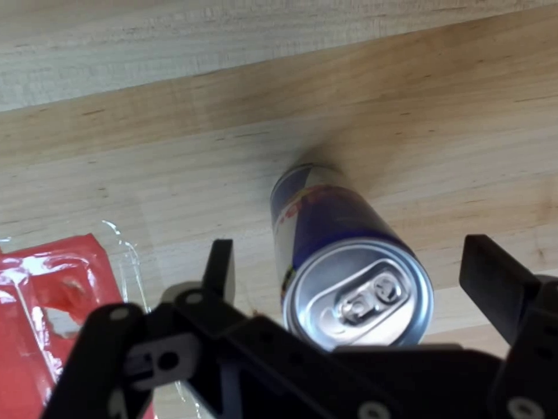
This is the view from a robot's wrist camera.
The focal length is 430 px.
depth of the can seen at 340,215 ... 16.6 centimetres
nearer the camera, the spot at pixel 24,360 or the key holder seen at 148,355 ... key holder not visible
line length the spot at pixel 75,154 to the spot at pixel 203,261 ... 9.8 centimetres
